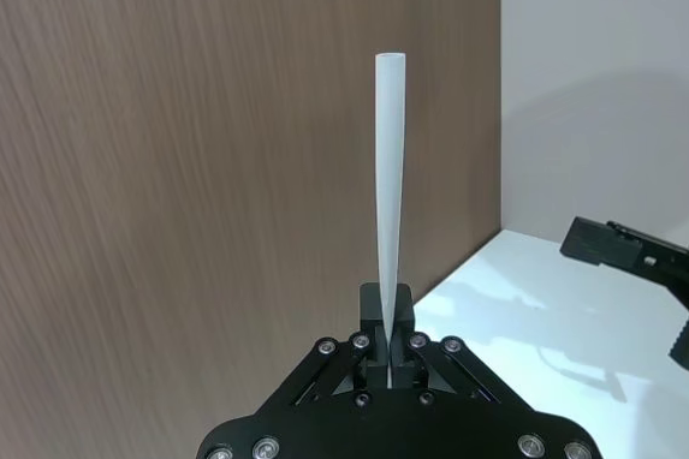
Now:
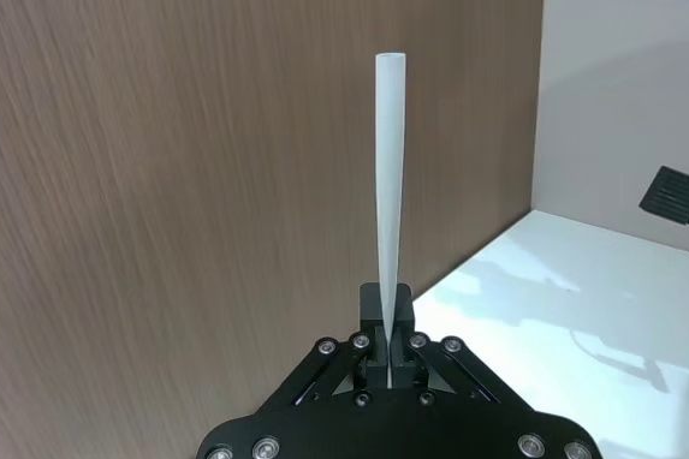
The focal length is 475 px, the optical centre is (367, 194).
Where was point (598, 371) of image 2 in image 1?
[563, 386]
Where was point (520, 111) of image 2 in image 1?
[484, 138]
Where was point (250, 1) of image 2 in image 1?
[221, 62]
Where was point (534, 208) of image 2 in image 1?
[504, 228]
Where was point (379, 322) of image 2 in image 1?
on the gripper
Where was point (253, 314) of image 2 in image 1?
[234, 349]
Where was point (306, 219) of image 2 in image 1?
[282, 256]
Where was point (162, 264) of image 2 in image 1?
[146, 309]
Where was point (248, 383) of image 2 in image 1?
[232, 416]
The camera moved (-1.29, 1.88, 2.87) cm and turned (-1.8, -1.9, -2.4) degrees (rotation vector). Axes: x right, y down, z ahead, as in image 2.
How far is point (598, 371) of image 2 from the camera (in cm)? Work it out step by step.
Same point in image 1: (563, 386)
Lens distortion: small
Without the rotation = (563, 386) rotated by (1.8, 1.9, 2.4) degrees = (571, 380)
Shift in x = 571 - 598 = -27 px
Pixels from centre = 571 - 367 = 204 px
Depth = (focal length * move right - pixels from centre * move ahead) / shift = (475 * (-1.29) - 204 * 2.87) / (-27) = (-612.75 - 585.48) / (-27) = -1198.23 / (-27) = 44.4 cm
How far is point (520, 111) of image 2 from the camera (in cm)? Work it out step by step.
Same point in image 1: (484, 138)
Lens distortion: small
Without the rotation = (484, 138) rotated by (1.8, 1.9, 2.4) degrees = (504, 128)
Shift in y = 128 - 111 = 17 px
Pixels from centre = 128 - 194 = -66 px
Depth = (focal length * move down - pixels from centre * move ahead) / shift = (475 * 1.88 - (-66) * 2.87) / 17 = (893 - (-189.42)) / 17 = 1082.42 / 17 = 63.7 cm
